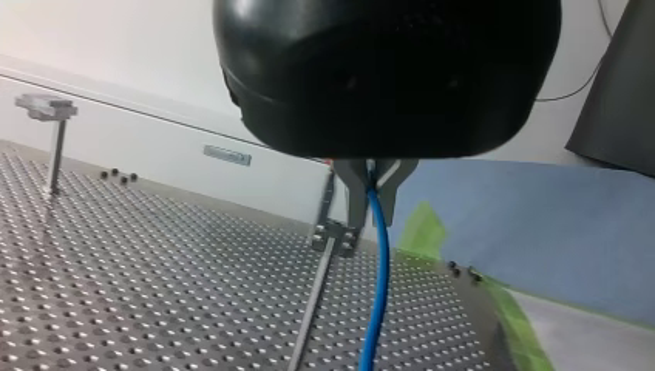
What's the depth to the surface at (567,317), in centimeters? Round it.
Estimated at 64cm.
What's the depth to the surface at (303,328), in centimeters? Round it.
Estimated at 32cm.
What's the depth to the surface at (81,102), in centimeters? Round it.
Estimated at 116cm.
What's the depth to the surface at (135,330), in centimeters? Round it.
Estimated at 35cm.
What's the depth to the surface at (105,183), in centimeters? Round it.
Estimated at 65cm.
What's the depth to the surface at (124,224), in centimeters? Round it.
Estimated at 53cm.
